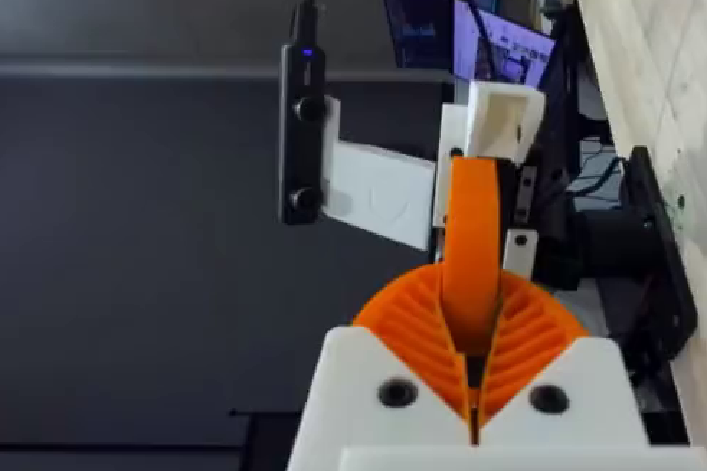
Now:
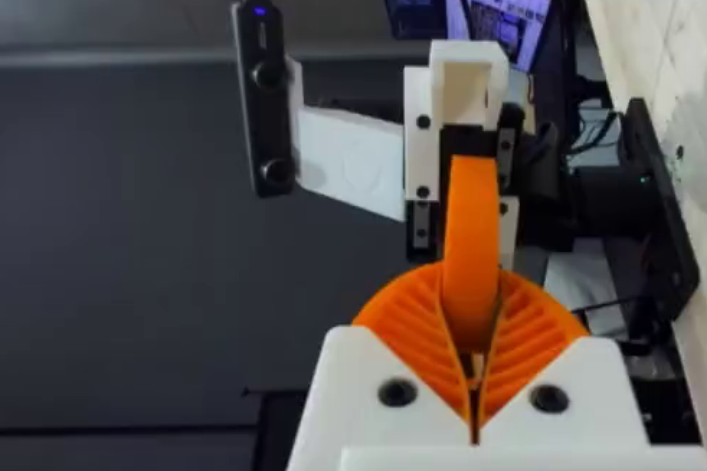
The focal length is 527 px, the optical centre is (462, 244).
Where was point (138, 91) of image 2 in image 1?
[140, 106]
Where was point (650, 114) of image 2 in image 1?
[652, 162]
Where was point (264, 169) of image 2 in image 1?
[293, 197]
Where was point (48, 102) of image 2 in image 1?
[49, 114]
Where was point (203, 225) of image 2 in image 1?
[198, 241]
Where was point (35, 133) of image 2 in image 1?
[34, 143]
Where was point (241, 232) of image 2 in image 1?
[236, 250]
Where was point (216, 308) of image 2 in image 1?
[207, 326]
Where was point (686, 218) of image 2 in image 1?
[686, 264]
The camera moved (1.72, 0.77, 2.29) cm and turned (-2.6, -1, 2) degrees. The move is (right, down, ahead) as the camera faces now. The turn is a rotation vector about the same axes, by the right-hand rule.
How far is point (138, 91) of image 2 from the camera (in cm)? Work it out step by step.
In image 1: (140, 106)
Lens distortion: small
With the camera's turn undone = (140, 106) rotated by (2.6, 1, -2) degrees = (144, 93)
Parallax in x = 144 - 138 = 6 px, too small to triangulate
Depth by eye ~ 328.1 cm
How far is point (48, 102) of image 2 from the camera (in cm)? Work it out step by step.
In image 1: (49, 114)
Lens distortion: small
With the camera's turn undone = (49, 114) rotated by (2.6, 1, -2) degrees = (54, 105)
Parallax in x = 54 - 48 = 6 px, too small to triangulate
Depth by eye ~ 327.9 cm
